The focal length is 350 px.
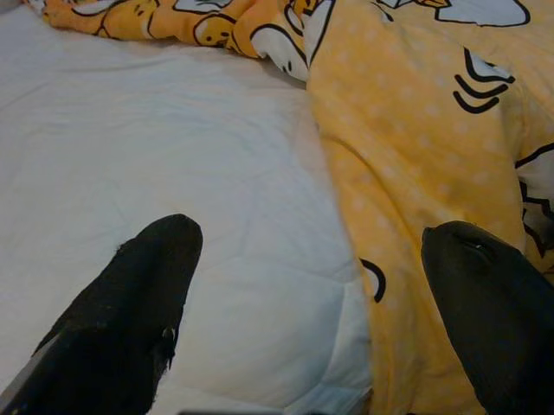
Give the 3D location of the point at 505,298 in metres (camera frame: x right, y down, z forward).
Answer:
(0.044, 0.018, 0.069)

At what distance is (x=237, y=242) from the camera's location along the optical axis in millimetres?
320

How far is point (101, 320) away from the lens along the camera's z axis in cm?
5.8

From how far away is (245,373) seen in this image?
10.48 inches

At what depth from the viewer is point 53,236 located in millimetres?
357

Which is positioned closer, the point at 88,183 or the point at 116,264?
the point at 116,264

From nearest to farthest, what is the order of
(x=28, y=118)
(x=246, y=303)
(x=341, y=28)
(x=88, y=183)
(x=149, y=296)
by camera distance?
(x=149, y=296) < (x=246, y=303) < (x=341, y=28) < (x=88, y=183) < (x=28, y=118)

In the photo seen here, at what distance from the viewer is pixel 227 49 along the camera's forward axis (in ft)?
1.852

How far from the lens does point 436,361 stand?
32.1 centimetres

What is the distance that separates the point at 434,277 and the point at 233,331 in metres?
0.214

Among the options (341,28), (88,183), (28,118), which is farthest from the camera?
(28,118)

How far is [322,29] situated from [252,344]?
0.310 meters

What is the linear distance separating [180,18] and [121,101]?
0.589 feet

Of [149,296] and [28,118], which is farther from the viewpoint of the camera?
[28,118]

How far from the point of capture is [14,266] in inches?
13.36

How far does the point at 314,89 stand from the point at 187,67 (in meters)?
0.285

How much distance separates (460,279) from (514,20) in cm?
53.4

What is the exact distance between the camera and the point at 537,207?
0.320 meters

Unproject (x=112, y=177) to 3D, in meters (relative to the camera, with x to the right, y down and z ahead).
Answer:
(-0.192, -0.035, 0.403)

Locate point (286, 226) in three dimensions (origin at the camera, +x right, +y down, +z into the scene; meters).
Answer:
(0.006, 0.017, 0.327)

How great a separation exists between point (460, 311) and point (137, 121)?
477 millimetres

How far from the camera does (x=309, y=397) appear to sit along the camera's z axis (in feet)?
0.928

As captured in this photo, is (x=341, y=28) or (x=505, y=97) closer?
(x=505, y=97)
